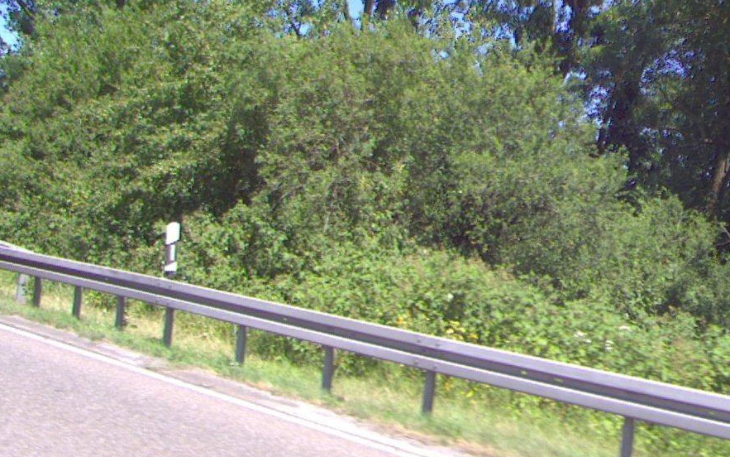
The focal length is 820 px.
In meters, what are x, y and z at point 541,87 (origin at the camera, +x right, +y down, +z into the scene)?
(3.23, -2.52, 14.86)

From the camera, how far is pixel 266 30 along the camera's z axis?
15.2 metres

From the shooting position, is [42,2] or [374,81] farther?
[42,2]

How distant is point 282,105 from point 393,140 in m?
2.23

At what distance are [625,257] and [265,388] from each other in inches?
355

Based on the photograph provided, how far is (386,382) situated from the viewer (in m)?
9.88

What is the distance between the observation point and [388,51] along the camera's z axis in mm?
14563

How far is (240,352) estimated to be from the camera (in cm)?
1123

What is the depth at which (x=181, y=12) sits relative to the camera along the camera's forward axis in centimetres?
1642

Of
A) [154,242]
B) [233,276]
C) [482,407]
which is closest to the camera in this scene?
[482,407]

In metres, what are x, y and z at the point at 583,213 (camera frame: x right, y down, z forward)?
(4.48, -0.32, 16.42)

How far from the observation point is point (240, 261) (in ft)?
45.3

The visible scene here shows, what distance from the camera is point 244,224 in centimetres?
1468

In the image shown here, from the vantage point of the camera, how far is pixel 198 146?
579 inches

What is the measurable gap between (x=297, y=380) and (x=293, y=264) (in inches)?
179

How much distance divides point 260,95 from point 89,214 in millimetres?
5362

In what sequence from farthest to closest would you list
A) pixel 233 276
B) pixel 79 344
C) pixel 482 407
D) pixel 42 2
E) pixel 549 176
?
pixel 42 2, pixel 549 176, pixel 233 276, pixel 79 344, pixel 482 407

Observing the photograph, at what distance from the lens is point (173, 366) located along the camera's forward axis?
8990mm

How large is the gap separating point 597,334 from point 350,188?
5.90m

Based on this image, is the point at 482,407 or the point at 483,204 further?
the point at 483,204

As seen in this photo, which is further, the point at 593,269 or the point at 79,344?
the point at 593,269

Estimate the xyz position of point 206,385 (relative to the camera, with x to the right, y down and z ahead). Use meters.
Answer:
(-1.48, 1.46, 8.29)

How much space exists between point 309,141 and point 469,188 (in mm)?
3800
